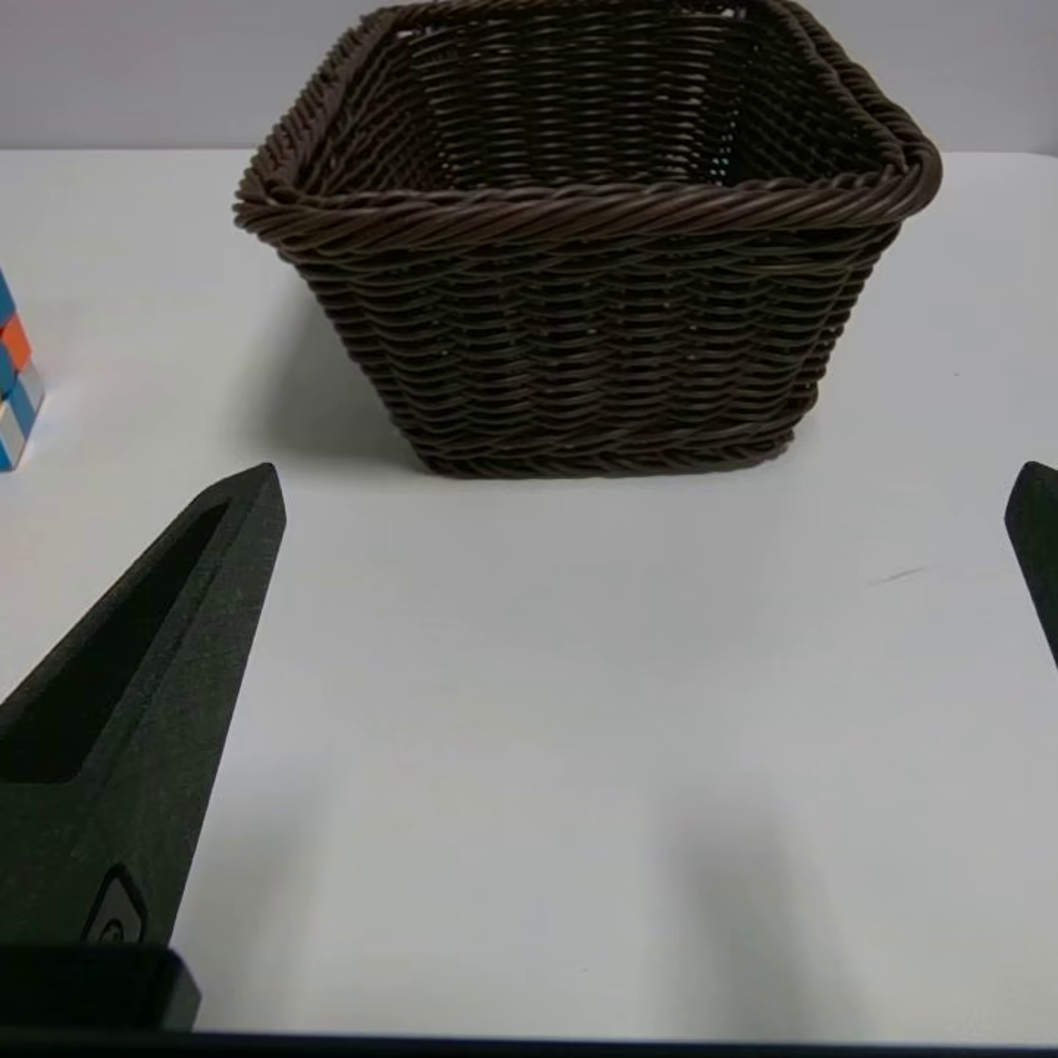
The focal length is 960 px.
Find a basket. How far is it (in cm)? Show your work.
Pixel: (542, 291)
Opposite edges: (262, 238), (892, 238)
Size in the image = 892 − 262 = 630 px
True size ≈ 16.9 cm
Depth = focal length × true size / size in the image = 960 × 16.9 / 630 = 25.8 cm
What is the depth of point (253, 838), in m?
0.22
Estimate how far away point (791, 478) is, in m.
0.33
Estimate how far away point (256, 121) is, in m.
0.62
